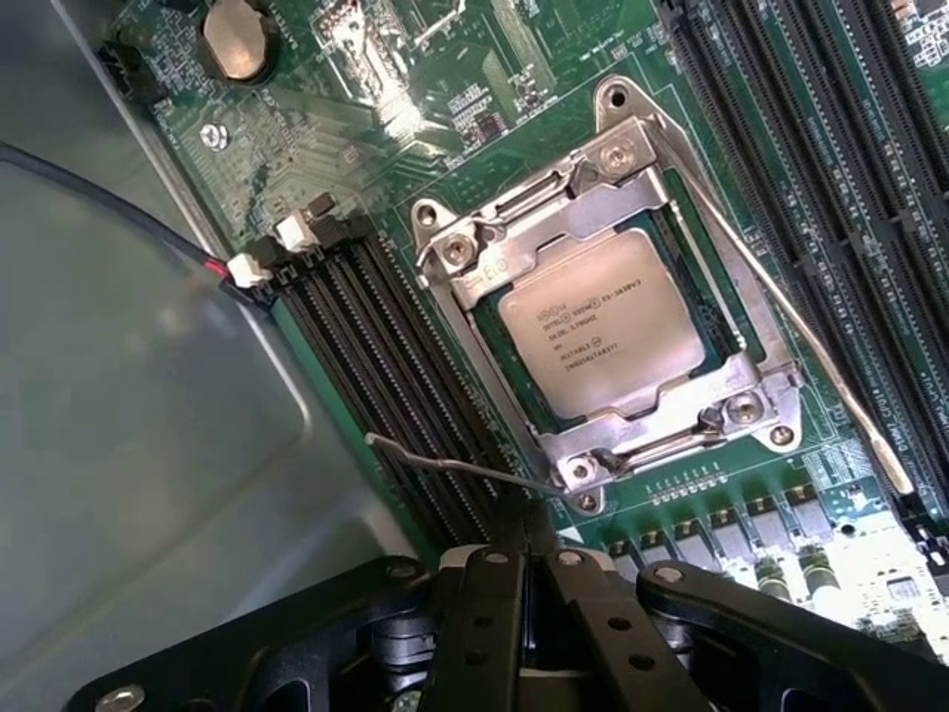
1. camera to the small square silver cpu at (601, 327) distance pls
15.0 cm.
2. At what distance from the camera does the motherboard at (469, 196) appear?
15.8 cm.
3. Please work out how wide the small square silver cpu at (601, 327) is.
4.3 cm.
